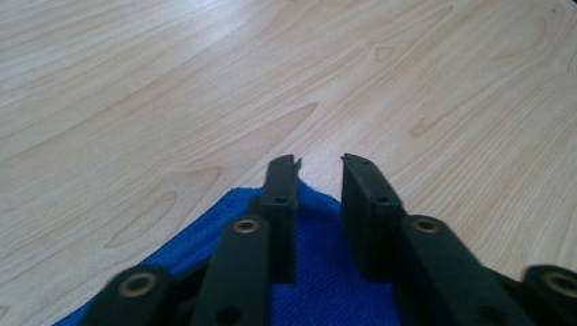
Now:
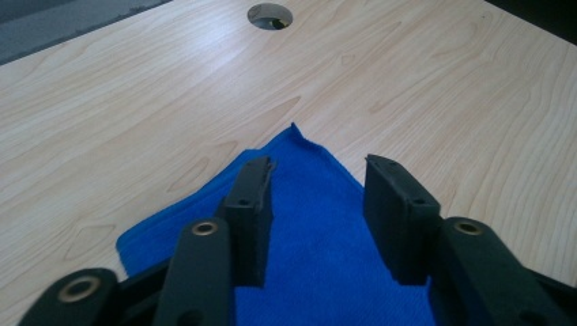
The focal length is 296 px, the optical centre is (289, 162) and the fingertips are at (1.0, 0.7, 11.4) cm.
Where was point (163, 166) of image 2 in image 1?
[104, 203]
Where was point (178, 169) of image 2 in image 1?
[128, 209]
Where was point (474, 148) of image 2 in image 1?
[546, 199]
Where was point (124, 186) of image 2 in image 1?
[35, 235]
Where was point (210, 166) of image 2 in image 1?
[177, 207]
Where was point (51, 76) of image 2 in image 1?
out of view
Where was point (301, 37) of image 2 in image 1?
[323, 14]
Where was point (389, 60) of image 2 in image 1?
[438, 60]
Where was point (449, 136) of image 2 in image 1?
[515, 178]
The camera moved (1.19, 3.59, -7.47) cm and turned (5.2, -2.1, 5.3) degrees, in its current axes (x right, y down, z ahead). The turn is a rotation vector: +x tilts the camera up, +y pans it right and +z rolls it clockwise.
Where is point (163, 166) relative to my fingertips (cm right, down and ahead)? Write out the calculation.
Match in image 1: (104, 203)
Lens distortion: small
Without the rotation = (104, 203) rotated by (-5.2, 2.1, -5.3) degrees = (121, 246)
Disparity in y = 246 − 166 = 80 px
Pixels from centre = 246 − 162 = 84 px
Depth = (focal length × move down − pixels from centre × move ahead) / disparity = (296 × 3.59 − 84 × (-7.47)) / 80 = (1062.64 − (-627.48)) / 80 = 1690.12 / 80 = 21.1 cm
Right of the camera = (x − centre x) × depth / focal length = (163 − 289) × 21.1 / 296 = -9.0 cm
Down from the camera = (y − centre y) × depth / focal length = (166 − 162) × 21.1 / 296 = 0.3 cm
Offset = (right, down, depth) − fingertips = (-9.0, 0.3, 21.1) − (1.0, 0.7, 11.4) = (-10.0, -0.4, 9.7) cm
Between the fingers? no
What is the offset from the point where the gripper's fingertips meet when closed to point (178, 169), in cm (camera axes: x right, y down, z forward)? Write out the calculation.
Match in image 1: (128, 209)
Lens distortion: small
Without the rotation = (128, 209) rotated by (-5.2, 2.1, -5.3) degrees = (145, 250)
Disparity in y = 250 − 169 = 81 px
Pixels from centre = 250 − 162 = 88 px
Depth = (focal length × move down − pixels from centre × move ahead) / disparity = (296 × 3.59 − 88 × (-7.47)) / 81 = (1062.64 − (-657.36)) / 81 = 1720 / 81 = 21.2 cm
Right of the camera = (x − centre x) × depth / focal length = (178 − 289) × 21.2 / 296 = -7.9 cm
Down from the camera = (y − centre y) × depth / focal length = (169 − 162) × 21.2 / 296 = 0.5 cm
Offset = (right, down, depth) − fingertips = (-7.9, 0.5, 21.2) − (1.0, 0.7, 11.4) = (-8.9, -0.2, 9.8) cm
Between the fingers? no
